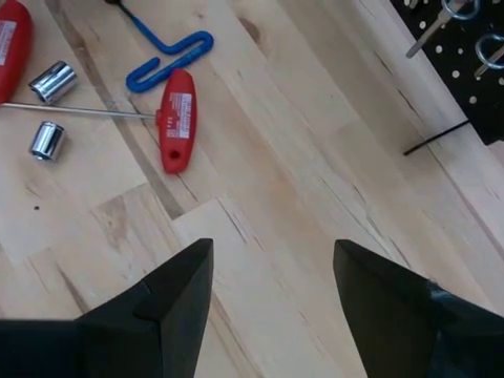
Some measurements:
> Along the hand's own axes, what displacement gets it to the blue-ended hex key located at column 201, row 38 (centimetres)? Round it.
4 centimeters to the left, 7 centimeters up and 19 centimeters forward.
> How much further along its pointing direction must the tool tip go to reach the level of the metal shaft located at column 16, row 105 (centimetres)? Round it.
~12 centimeters.
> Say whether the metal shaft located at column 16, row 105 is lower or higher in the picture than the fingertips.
Higher.
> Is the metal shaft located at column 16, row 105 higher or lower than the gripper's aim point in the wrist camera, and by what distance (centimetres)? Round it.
3 centimeters up.
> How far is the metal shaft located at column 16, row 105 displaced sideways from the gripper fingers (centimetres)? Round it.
16 centimeters to the left.
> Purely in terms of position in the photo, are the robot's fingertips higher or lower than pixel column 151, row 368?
Higher.
